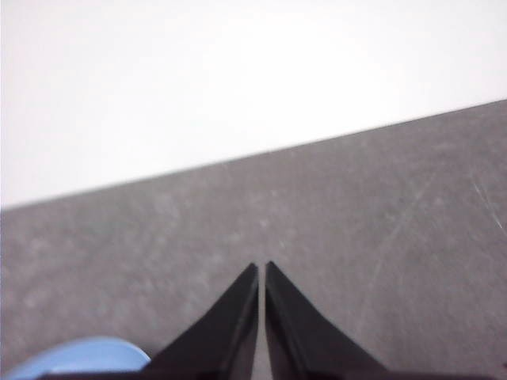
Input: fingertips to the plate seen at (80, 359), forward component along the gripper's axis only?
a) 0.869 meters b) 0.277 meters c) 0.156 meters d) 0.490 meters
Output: c)
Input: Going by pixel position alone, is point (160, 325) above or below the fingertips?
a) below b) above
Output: a)
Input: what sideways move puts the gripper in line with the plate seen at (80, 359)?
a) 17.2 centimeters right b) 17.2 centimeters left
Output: b)
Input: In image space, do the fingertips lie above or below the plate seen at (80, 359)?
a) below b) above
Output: b)
